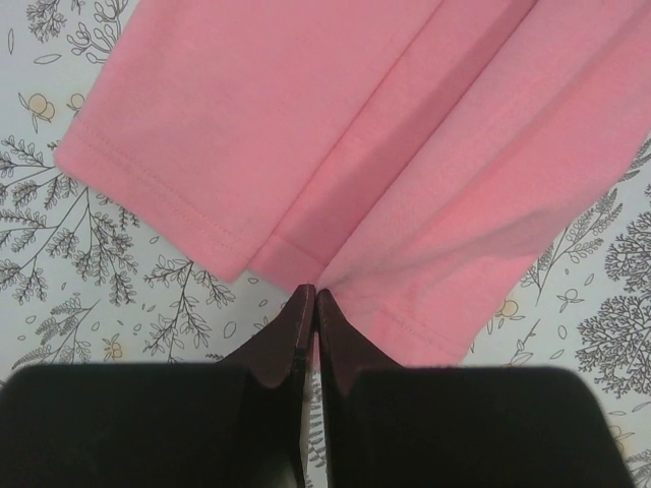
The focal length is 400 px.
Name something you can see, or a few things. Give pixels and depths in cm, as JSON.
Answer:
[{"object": "t-shirt", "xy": [335, 141], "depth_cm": 18.5}]

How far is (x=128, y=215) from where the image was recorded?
20.2cm

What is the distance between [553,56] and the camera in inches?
5.70

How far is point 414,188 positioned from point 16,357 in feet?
0.766

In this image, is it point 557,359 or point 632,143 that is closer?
point 632,143

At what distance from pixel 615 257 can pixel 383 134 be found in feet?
0.416

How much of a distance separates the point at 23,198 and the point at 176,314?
0.098 m

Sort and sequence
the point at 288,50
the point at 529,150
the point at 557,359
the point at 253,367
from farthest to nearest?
the point at 557,359 > the point at 288,50 > the point at 529,150 > the point at 253,367

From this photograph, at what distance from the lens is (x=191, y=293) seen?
0.207 meters

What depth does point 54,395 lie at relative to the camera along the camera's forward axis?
0.032 metres

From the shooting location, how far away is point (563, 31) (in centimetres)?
14.5

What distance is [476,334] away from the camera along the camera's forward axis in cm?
19.5

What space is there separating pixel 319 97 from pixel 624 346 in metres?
0.195

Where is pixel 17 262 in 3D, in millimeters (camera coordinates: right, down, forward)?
(-160, 8, 210)

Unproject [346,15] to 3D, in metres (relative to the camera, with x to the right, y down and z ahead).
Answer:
(0.013, -0.103, 0.176)

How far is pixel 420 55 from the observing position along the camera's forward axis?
0.177 m

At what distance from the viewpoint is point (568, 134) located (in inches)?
6.27

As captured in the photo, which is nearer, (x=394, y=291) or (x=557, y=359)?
(x=394, y=291)
